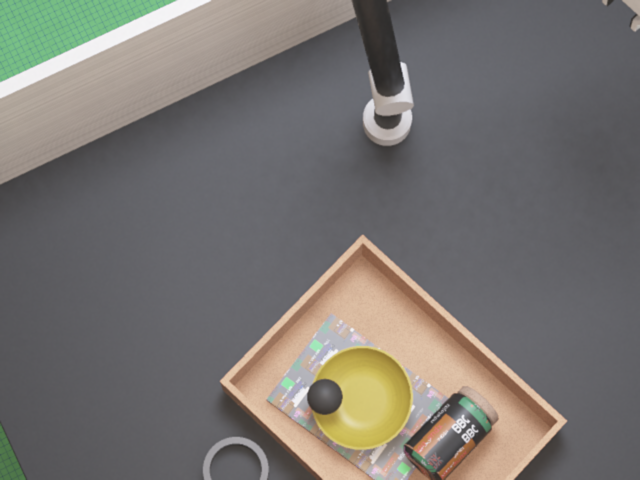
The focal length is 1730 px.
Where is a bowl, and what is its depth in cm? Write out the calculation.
Location: (366, 397)
Endpoints: (361, 449), (364, 346)
Size in the image = √((364 - 361)² + (449 - 346)²) = 103 px
True size ≈ 14.9 cm
Distance = focal length · true size / size in the image = 1730 · 14.9 / 103 = 250.3 cm
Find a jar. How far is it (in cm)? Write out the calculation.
Location: (451, 434)
Endpoints: (418, 469), (484, 398)
Size in the image = √((484 - 418)² + (469 - 398)²) = 97 px
True size ≈ 13.9 cm
Distance = focal length · true size / size in the image = 1730 · 13.9 / 97 = 247.9 cm
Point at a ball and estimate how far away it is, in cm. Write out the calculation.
Location: (324, 396)
Endpoints: (307, 397), (342, 397)
Size in the image = 342 - 307 = 35 px
True size ≈ 5.0 cm
Distance = focal length · true size / size in the image = 1730 · 5.0 / 35 = 247.1 cm
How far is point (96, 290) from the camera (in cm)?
260.2
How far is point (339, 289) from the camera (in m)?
2.599
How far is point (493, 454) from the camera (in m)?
2.537
